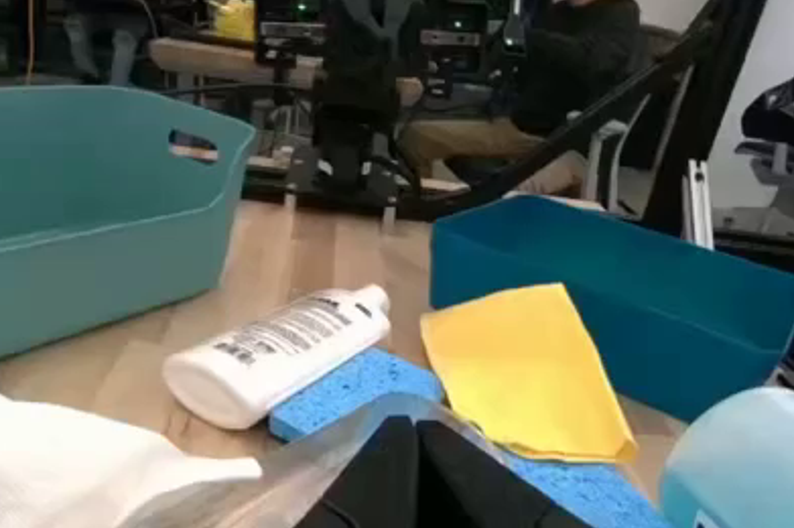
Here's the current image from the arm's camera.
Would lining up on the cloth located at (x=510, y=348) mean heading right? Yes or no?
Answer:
yes
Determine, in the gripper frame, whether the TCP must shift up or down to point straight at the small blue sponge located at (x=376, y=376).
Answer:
It's down.
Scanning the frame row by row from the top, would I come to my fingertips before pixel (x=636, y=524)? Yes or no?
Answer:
Yes.
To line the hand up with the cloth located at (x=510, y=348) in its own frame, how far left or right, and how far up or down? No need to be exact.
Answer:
Move 9 centimeters to the right and 10 centimeters down.
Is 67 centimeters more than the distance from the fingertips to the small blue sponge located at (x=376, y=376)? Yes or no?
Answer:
yes
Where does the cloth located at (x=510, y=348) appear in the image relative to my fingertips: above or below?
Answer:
The cloth located at (x=510, y=348) appears above the fingertips in the image.
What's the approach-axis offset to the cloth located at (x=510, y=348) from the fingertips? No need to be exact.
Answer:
Something like 30 centimeters.
